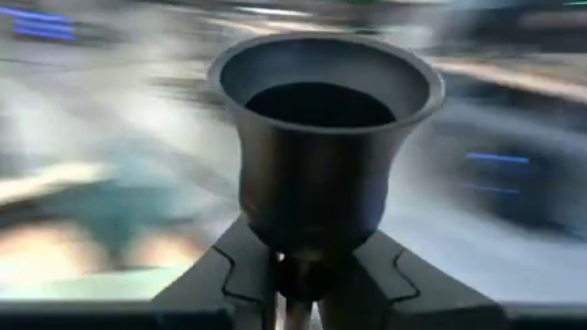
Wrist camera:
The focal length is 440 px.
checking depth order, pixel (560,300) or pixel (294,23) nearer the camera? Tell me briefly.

In the depth comparison of pixel (560,300) and pixel (294,23), the closer one is pixel (560,300).

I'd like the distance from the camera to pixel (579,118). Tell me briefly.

In camera coordinates, pixel (579,118) has a depth of 2.72 m.

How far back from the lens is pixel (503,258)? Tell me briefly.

Looking through the camera, pixel (503,258) is about 2.38 m away.

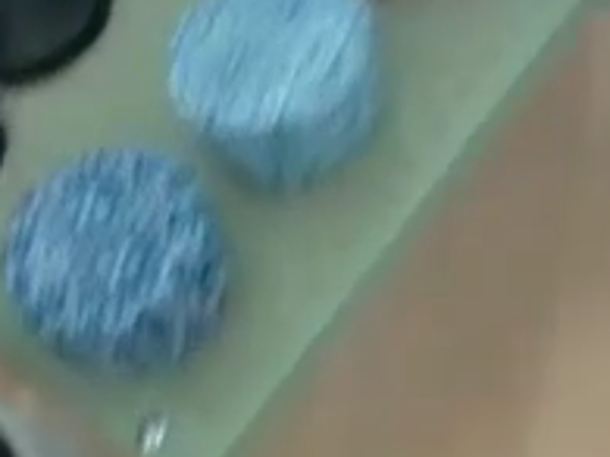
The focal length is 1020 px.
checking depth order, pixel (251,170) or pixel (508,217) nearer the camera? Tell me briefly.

In the depth comparison of pixel (251,170) and pixel (508,217), the closer one is pixel (251,170).

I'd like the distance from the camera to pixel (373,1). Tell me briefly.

In camera coordinates, pixel (373,1) has a depth of 0.35 m.

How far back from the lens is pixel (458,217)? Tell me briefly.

Looking through the camera, pixel (458,217) is about 0.47 m away.

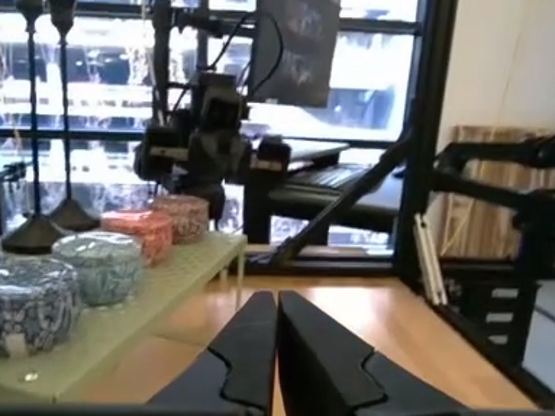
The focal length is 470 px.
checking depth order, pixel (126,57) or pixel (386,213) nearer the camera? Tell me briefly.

In the depth comparison of pixel (126,57) and pixel (386,213), the closer one is pixel (386,213).

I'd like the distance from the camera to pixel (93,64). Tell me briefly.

In camera coordinates, pixel (93,64) has a depth of 3.19 m.

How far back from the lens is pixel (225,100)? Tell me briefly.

Looking through the camera, pixel (225,100) is about 0.60 m away.

